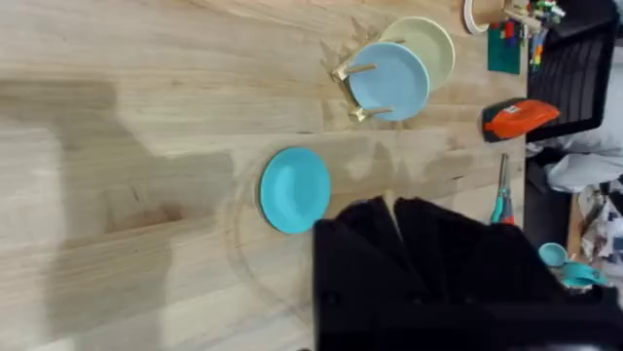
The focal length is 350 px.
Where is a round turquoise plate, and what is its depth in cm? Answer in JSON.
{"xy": [295, 183], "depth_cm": 47.7}
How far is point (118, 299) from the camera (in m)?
0.35
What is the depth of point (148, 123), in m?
0.36
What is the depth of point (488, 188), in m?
0.83
